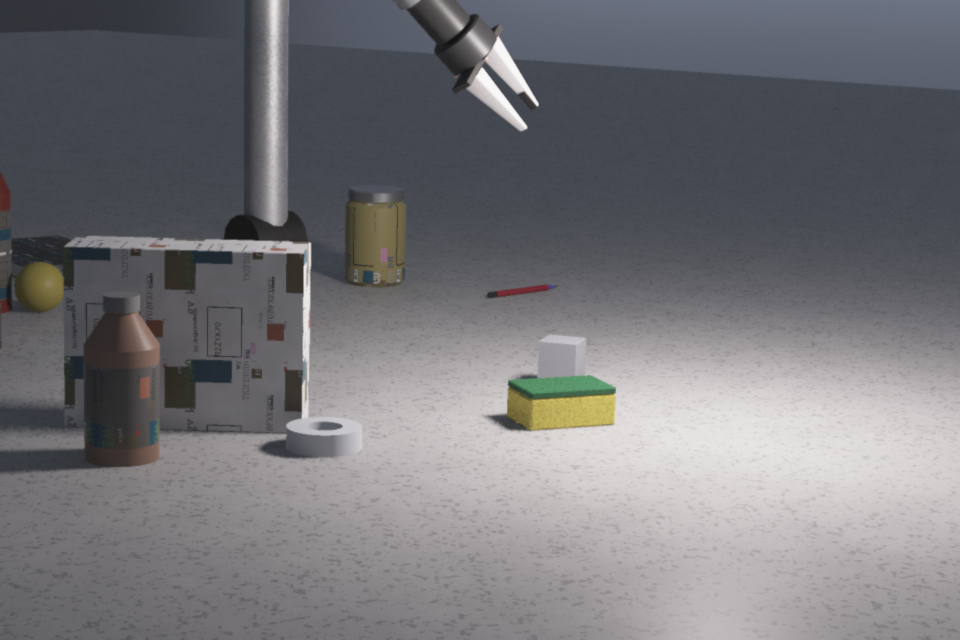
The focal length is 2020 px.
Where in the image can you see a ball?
(39,286)

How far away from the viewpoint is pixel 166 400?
1.76 metres

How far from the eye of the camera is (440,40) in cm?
188.8

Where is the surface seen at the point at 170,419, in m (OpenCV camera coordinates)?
(-0.271, 0.087, 1.767)

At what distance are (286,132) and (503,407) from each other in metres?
0.49

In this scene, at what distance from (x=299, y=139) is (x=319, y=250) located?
148.5 centimetres

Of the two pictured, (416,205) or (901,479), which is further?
(416,205)

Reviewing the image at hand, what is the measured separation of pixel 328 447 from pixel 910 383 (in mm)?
667

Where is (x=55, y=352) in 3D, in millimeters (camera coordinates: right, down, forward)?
(-436, 33, 2073)

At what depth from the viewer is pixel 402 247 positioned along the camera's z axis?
8.248 feet

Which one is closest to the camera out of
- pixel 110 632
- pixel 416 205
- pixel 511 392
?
pixel 110 632

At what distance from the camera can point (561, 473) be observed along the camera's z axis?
5.462ft

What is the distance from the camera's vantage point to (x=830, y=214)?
3304 millimetres

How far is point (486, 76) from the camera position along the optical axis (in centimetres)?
189.7

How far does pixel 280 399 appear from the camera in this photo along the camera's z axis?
5.785ft

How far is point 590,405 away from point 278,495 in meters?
0.36

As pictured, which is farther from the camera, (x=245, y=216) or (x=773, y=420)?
(x=245, y=216)

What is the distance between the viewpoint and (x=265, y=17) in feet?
7.13

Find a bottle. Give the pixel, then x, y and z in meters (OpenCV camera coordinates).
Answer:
(121, 386), at (-0.290, 0.054, 1.632)
